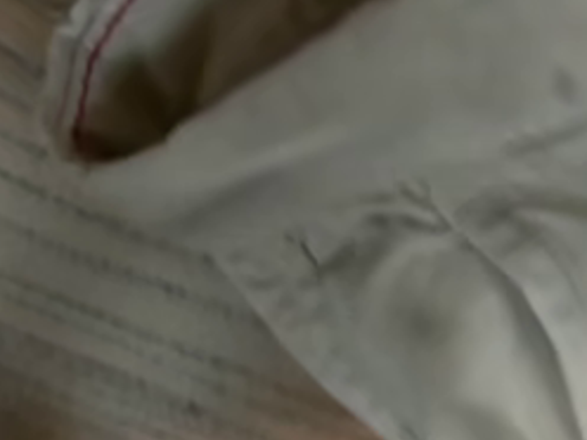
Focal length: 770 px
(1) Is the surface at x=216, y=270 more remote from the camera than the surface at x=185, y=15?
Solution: yes
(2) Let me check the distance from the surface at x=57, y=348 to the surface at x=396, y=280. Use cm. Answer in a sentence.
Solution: The direct distance between the surface at x=57, y=348 and the surface at x=396, y=280 works out to 6.8 cm.
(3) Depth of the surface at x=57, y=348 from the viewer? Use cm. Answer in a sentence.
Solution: The camera is separated from the surface at x=57, y=348 by 15.0 cm.
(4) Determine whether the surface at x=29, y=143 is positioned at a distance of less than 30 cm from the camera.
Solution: yes
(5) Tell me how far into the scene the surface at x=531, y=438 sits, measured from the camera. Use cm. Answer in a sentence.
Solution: From the viewpoint of this photo, the surface at x=531, y=438 is 14.6 cm away.
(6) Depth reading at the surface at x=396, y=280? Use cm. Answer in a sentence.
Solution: Looking through the camera, the surface at x=396, y=280 is about 13.8 cm away.
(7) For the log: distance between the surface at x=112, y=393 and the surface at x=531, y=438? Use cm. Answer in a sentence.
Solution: The distance of the surface at x=112, y=393 from the surface at x=531, y=438 is about 8.3 cm.
